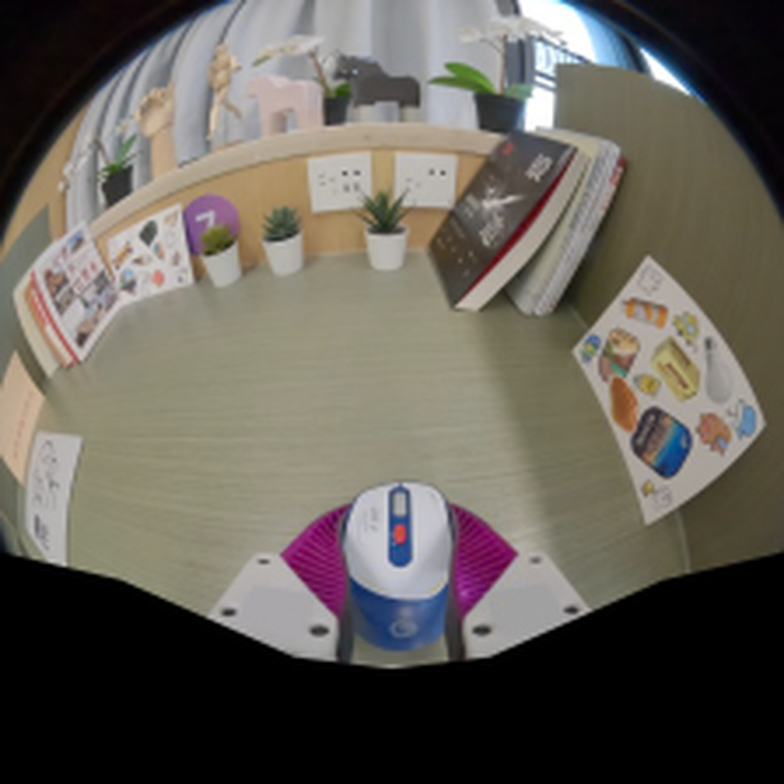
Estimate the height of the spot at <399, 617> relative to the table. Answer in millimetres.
71
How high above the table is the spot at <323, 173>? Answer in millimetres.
137
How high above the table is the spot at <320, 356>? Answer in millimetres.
0
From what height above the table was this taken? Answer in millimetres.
205
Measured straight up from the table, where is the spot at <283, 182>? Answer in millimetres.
132
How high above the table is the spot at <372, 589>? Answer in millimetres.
75
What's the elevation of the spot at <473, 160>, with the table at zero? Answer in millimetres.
157
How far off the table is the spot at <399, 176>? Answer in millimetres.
125
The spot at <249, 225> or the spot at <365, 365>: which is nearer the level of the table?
spot at <365, 365>
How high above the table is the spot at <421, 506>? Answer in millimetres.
72
